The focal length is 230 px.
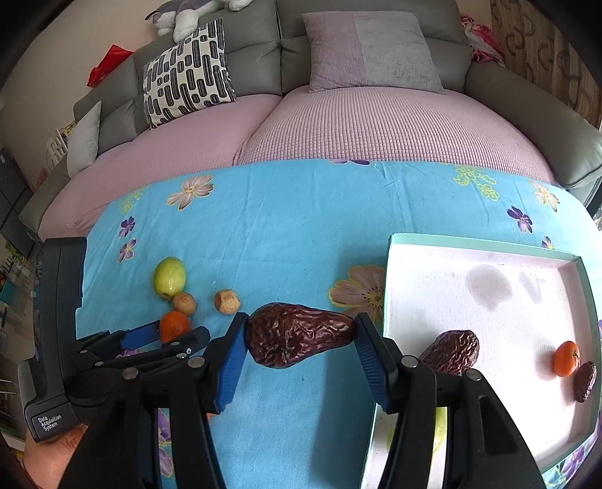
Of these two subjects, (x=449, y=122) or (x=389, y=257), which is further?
(x=449, y=122)

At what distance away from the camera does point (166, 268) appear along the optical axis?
0.720ft

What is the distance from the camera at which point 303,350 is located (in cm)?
10.3

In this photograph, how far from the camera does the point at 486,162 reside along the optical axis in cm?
28.6

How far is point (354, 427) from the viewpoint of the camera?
13.4 cm

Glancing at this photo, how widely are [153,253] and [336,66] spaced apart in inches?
25.56

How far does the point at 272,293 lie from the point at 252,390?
0.300ft

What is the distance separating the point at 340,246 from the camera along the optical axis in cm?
23.0

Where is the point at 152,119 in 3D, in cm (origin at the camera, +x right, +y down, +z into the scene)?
(-56.2, -53.1, 62.3)

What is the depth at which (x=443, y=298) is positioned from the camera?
176mm

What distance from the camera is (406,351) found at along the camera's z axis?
159mm

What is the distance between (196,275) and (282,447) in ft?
0.641

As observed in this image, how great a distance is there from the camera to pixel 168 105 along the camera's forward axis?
0.590 metres

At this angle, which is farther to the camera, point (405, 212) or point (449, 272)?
point (405, 212)

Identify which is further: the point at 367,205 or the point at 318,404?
the point at 367,205

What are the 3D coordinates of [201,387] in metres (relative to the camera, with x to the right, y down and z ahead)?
(-0.033, 0.044, 0.064)

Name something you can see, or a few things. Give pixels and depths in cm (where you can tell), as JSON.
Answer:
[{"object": "wrinkled dark date", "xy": [297, 339], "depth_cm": 10.2}, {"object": "small orange", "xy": [565, 358]}, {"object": "white tray", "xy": [485, 245], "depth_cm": 16.9}]

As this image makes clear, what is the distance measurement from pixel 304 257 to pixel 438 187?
202 millimetres
